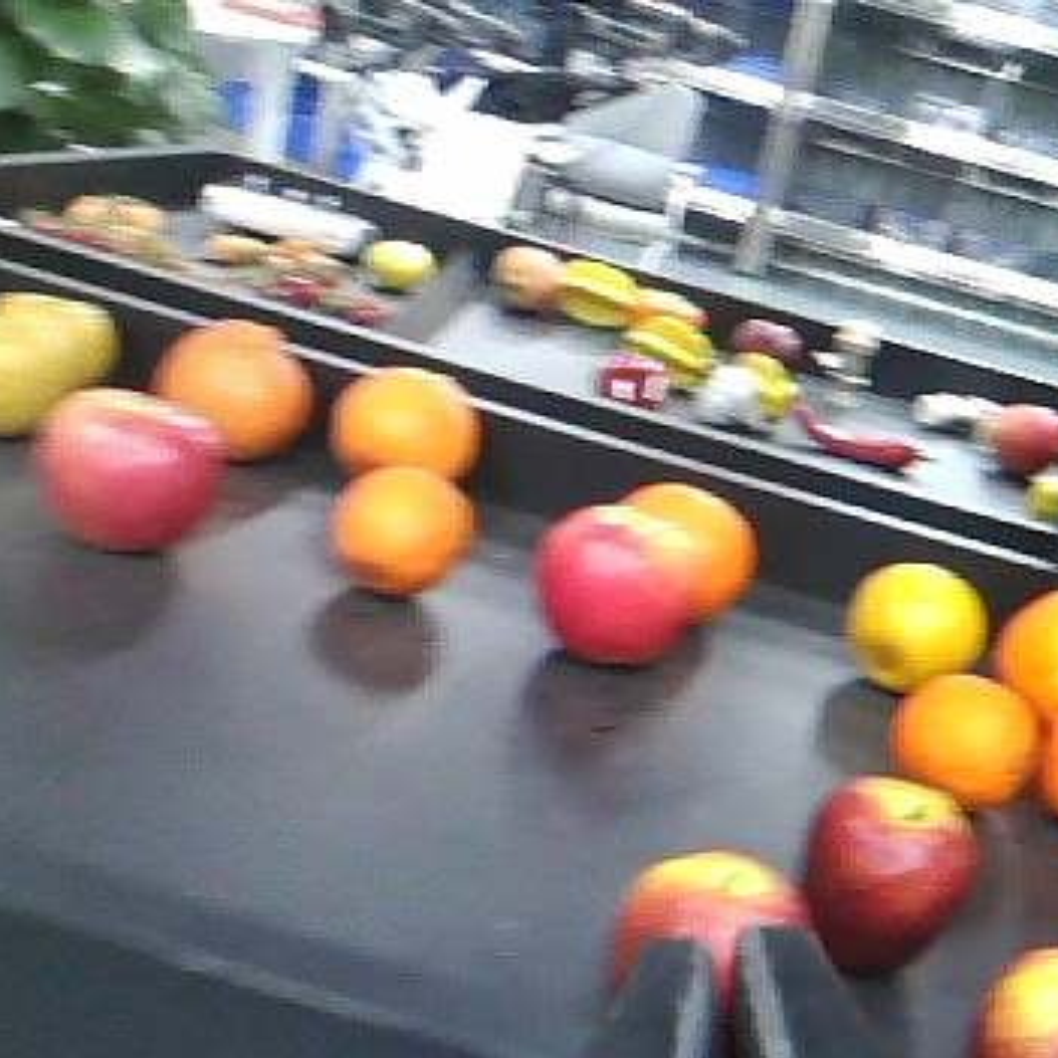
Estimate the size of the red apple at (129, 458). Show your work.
Real size ≈ 9.2 cm
Edge pixels: (129, 390), (129, 550)
Apparent size = 550 - 390 = 160 px
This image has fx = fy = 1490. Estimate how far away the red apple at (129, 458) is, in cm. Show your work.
Depth = focal length × real size / apparent size = 1490 × 9.2 / 160 = 85.7 cm
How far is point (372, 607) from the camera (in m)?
0.875
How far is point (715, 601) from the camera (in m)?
0.951
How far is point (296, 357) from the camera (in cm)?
110.2
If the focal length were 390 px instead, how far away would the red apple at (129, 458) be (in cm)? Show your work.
Depth = focal length × real size / apparent size = 390 × 9.2 / 160 = 22.4 cm
